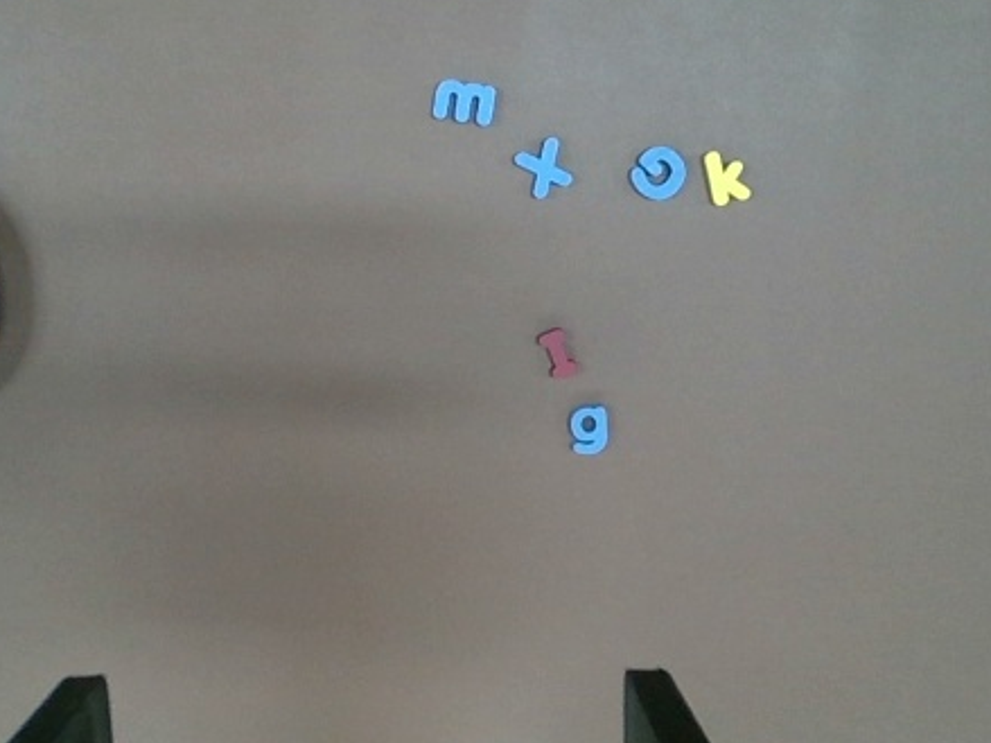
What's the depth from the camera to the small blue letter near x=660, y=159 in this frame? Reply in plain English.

The camera is 21.1 inches from the small blue letter near x=660, y=159.

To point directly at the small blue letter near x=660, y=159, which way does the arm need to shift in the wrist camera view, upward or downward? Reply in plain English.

Go up.

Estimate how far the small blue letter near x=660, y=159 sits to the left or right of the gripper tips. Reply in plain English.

From here, 6.2 inches right.

